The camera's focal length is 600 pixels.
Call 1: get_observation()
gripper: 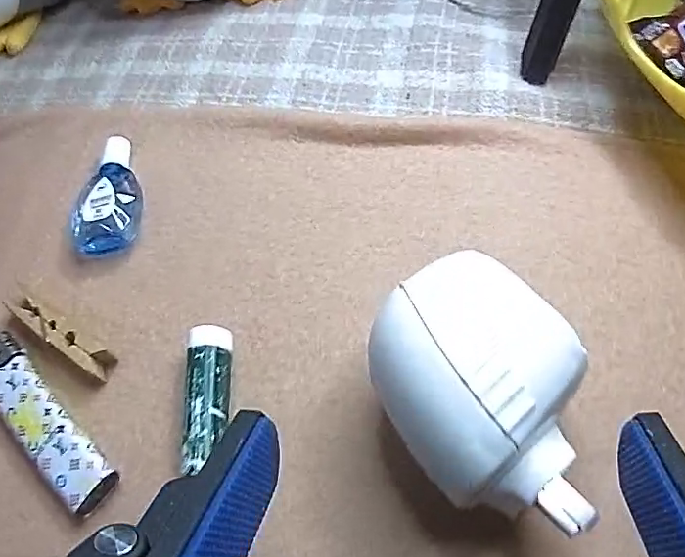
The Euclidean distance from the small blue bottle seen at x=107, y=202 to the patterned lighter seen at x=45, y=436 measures 9.3 centimetres.
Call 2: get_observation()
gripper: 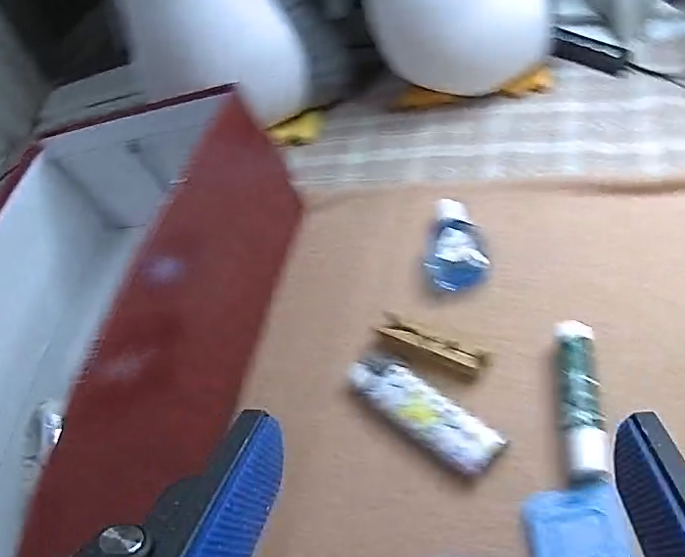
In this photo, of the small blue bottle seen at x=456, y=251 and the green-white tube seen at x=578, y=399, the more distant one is the small blue bottle.
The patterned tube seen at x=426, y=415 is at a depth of 26.2 centimetres.
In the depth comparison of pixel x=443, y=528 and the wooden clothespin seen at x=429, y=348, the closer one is pixel x=443, y=528.
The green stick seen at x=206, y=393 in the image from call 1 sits 18.9 centimetres from the camera.
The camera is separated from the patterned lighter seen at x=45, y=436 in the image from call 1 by 19.3 centimetres.
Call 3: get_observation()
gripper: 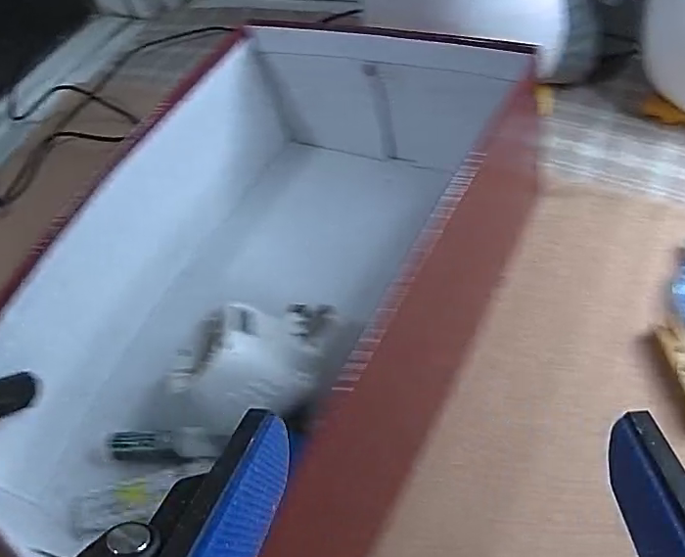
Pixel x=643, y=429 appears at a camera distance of 9.3 centimetres.
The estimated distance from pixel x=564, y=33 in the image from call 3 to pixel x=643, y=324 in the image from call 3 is 20.2 centimetres.
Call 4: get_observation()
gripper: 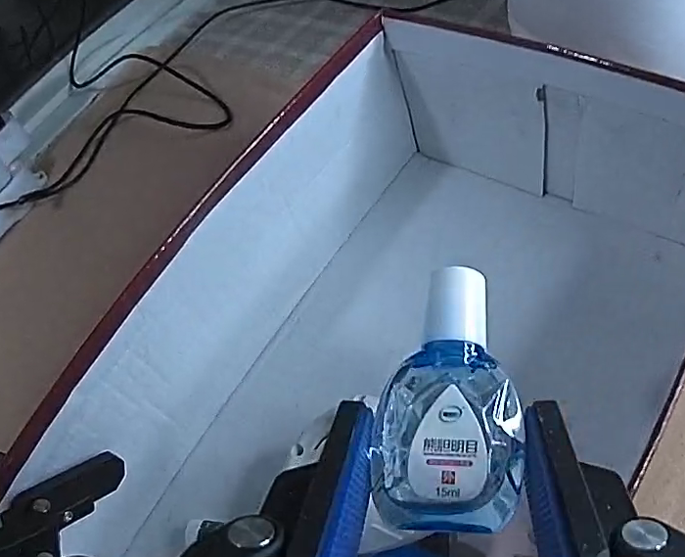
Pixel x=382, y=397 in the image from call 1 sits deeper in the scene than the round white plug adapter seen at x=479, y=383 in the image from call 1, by 2.3 centimetres.
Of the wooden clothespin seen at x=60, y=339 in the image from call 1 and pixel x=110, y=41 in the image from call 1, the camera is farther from pixel x=110, y=41 in the image from call 1.
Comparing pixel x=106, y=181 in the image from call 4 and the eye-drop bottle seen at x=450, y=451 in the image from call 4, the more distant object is pixel x=106, y=181 in the image from call 4.
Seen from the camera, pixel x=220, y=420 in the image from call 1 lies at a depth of 18.7 centimetres.
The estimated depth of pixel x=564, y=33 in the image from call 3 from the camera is 35.5 centimetres.
